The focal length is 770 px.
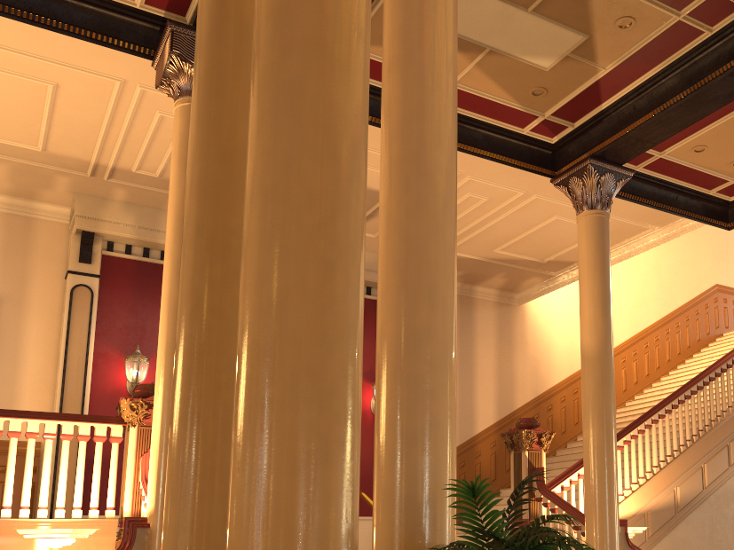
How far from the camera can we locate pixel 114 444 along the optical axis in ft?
22.6

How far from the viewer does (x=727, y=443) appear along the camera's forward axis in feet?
33.6

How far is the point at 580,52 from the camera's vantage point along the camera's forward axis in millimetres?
7202

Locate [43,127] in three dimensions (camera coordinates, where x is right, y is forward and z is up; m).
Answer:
(-3.44, 9.10, 1.52)

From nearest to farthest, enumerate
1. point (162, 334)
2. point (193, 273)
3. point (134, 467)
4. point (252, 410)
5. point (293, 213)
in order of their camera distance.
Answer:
point (252, 410), point (293, 213), point (193, 273), point (162, 334), point (134, 467)

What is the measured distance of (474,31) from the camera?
23.0ft

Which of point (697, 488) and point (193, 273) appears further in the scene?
point (697, 488)

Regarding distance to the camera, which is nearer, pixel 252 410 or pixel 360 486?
pixel 252 410

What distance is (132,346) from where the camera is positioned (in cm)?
1075

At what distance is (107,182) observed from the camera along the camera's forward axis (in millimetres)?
10360

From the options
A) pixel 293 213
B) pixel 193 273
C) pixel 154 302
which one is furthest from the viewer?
pixel 154 302

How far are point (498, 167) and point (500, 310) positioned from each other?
190 inches

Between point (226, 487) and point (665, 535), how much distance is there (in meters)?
8.36

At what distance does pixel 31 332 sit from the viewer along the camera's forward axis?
34.5 ft

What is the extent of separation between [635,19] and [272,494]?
6054mm

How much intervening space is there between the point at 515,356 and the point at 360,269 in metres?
11.9

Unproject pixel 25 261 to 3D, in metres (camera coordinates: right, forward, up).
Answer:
(-4.40, 10.77, 0.12)

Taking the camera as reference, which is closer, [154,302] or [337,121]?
[337,121]

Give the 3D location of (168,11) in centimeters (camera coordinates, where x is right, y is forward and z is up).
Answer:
(-163, 702, 212)

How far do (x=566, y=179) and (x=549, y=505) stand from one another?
3.63 metres

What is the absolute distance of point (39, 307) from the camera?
1065cm

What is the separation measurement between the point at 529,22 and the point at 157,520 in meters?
4.99

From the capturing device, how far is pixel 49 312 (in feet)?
35.1
